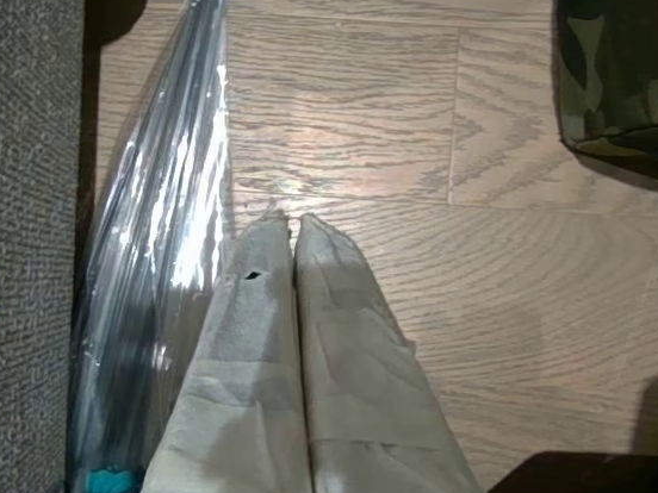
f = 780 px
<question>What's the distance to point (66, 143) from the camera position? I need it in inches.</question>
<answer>Close to 15.2 in.</answer>
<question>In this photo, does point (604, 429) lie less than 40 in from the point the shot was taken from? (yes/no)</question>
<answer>Yes</answer>
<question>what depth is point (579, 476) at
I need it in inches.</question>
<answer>It's roughly 23.6 in from the lens.</answer>
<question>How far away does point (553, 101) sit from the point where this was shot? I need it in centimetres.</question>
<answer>Estimated at 58.4 cm.</answer>
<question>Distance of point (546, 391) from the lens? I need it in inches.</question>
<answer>23.2 in.</answer>
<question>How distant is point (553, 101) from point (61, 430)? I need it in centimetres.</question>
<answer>Around 40.7 cm.</answer>
